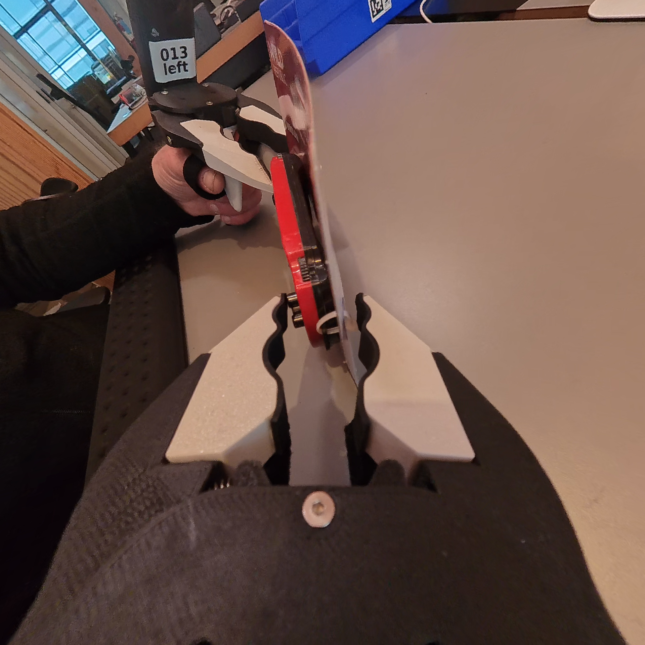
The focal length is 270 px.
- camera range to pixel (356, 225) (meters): 0.26
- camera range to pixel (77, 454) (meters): 0.26
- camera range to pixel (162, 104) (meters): 0.22
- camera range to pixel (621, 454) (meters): 0.11
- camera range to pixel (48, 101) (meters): 3.63
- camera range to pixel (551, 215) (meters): 0.18
